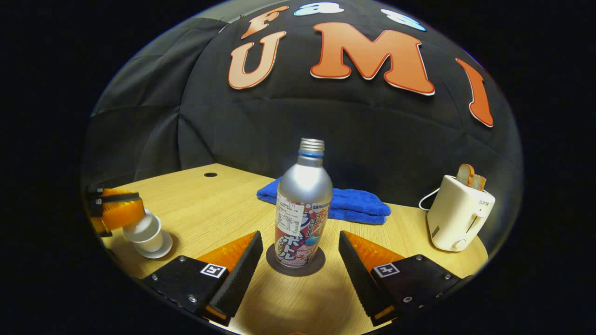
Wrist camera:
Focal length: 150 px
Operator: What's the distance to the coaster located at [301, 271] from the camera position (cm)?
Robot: approximately 15.5 centimeters
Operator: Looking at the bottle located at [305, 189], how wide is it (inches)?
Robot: approximately 1.9 inches
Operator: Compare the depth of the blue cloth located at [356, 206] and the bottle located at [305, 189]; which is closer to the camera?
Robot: the bottle
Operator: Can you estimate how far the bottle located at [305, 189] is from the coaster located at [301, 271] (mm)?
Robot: approximately 135 millimeters
